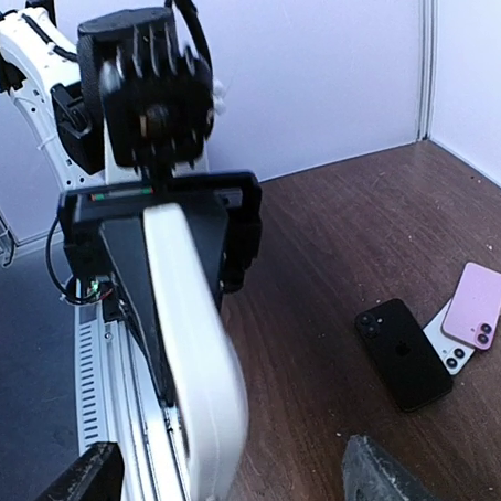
In this image, the pink phone sits on the gripper's right.
The pink phone sits 40.3 cm from the camera.
